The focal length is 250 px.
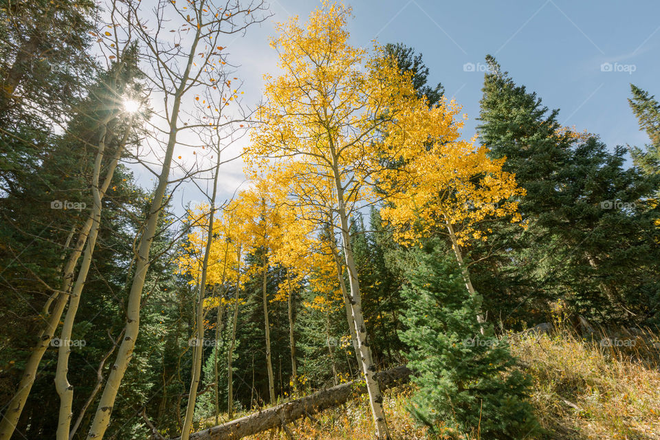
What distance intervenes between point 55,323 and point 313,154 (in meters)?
5.82

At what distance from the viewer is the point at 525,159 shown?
444 inches

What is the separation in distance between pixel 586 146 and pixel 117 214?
1785 centimetres

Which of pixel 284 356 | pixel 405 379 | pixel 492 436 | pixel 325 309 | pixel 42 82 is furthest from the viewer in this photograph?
pixel 284 356

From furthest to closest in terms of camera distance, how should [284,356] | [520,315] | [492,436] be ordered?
[284,356], [520,315], [492,436]

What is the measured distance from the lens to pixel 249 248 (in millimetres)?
11633

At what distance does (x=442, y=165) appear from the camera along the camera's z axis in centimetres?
879

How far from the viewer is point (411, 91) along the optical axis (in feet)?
18.7

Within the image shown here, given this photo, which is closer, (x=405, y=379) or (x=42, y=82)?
(x=42, y=82)

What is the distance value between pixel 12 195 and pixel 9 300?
2.55 meters

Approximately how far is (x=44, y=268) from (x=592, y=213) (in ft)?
50.7

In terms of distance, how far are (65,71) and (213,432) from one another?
8.97 metres

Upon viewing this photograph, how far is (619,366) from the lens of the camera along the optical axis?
5270 mm

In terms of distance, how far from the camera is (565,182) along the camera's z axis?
10.2 m

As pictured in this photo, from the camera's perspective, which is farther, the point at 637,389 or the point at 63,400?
the point at 637,389

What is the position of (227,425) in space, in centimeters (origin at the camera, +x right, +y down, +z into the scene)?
(-273, 550, 679)

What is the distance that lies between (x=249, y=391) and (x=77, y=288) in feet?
77.7

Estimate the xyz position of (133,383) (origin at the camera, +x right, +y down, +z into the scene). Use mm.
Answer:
(-6222, 5158, 8031)

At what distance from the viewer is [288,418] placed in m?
7.23

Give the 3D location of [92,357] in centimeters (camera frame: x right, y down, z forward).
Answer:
(-758, 440, 812)

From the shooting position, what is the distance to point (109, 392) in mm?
2273

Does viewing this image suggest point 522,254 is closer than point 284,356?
Yes

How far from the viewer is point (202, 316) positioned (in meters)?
3.46
